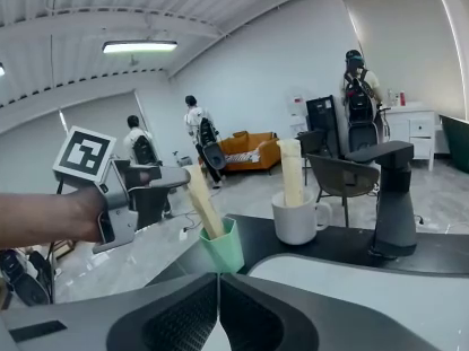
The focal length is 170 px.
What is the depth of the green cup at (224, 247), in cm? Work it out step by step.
Real span ≈ 5.7 cm
Opposite edges: (210, 254), (239, 240)
Span in pixels = sqrt((239 - 210)^2 + (254 - 240)^2) = 32 px
Depth = focal length * real span / span in pixels = 170 * 5.7 / 32 = 30.3 cm
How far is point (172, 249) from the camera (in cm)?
170.0
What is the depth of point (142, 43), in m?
1.797
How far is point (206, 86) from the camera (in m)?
3.378
